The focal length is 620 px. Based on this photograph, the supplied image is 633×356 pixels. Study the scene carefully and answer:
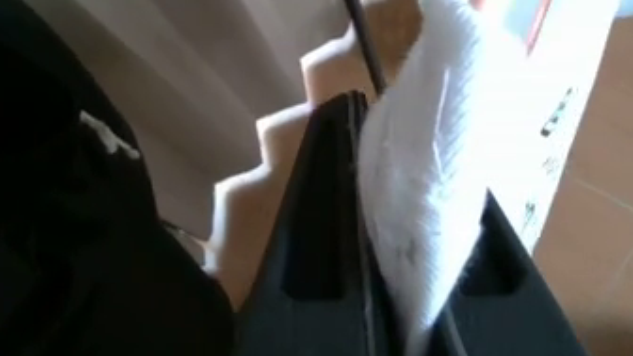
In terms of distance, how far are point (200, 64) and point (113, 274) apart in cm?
71.4

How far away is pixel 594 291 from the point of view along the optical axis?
3.868 feet

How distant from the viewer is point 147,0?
99.7 centimetres

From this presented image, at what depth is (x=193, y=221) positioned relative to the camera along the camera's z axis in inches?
55.18

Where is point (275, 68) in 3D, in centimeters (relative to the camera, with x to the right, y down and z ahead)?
(-9.0, -24.9, 138.5)

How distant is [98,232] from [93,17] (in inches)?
20.18

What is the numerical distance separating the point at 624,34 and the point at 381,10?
22.54 inches

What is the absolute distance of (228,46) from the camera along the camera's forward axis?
1.217 m

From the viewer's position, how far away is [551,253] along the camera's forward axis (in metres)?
1.227

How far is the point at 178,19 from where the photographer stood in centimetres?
107.1

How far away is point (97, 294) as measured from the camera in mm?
524

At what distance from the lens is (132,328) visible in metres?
0.570

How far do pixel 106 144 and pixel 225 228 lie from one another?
2.854 feet

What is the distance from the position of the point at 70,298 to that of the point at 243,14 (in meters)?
0.811

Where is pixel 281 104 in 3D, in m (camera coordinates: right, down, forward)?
(-0.083, -0.181, 1.495)

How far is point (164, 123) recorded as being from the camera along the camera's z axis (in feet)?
3.870

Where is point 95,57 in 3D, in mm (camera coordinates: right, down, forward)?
(-342, -188, 952)
